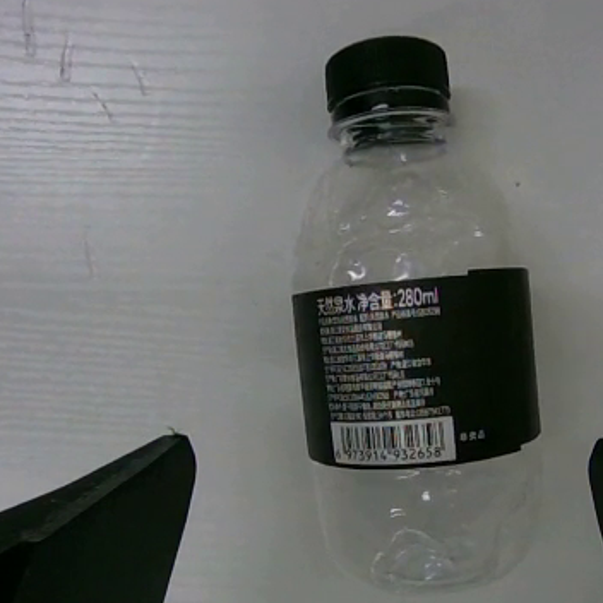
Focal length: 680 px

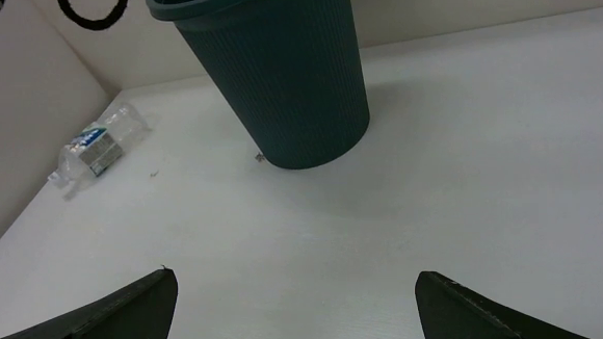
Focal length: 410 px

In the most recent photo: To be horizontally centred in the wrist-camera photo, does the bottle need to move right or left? right
